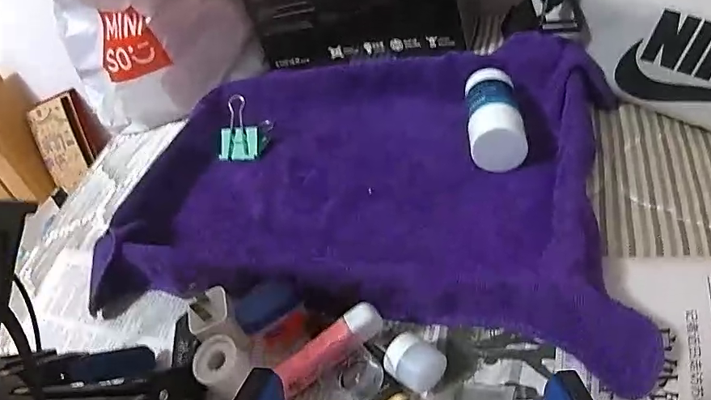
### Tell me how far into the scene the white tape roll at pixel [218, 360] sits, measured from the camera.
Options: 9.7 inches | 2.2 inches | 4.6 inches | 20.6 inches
9.7 inches

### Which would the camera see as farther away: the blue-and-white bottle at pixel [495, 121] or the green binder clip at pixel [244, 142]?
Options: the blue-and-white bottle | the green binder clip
the green binder clip

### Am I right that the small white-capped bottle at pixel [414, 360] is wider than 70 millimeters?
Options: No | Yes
No

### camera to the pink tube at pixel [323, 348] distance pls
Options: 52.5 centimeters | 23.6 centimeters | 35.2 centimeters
23.6 centimeters

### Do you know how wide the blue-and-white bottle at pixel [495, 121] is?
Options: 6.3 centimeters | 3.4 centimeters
3.4 centimeters

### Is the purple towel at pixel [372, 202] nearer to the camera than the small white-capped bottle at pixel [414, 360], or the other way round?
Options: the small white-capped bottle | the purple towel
the small white-capped bottle

